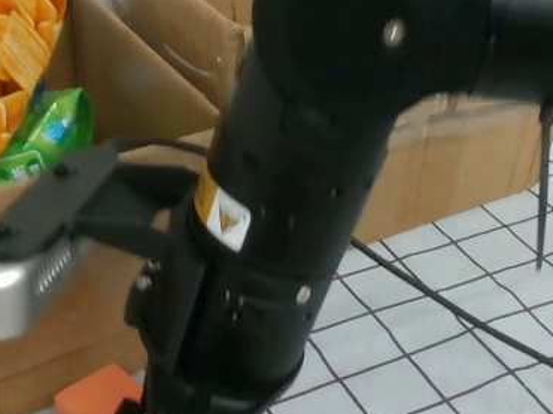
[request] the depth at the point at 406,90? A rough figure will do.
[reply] The point at 406,90 has a depth from the camera of 25 centimetres.
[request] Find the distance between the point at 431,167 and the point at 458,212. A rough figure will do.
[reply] The Euclidean distance from the point at 431,167 to the point at 458,212 measures 7 centimetres.
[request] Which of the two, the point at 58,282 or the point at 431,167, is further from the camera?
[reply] Ranking the point at 58,282 and the point at 431,167 by depth, the farther comes out as the point at 431,167.
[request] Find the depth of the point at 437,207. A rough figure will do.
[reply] The point at 437,207 has a depth from the camera of 65 centimetres.
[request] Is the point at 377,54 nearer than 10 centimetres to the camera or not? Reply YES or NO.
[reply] NO
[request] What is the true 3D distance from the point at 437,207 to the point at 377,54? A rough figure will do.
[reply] The Euclidean distance from the point at 437,207 to the point at 377,54 measures 41 centimetres.
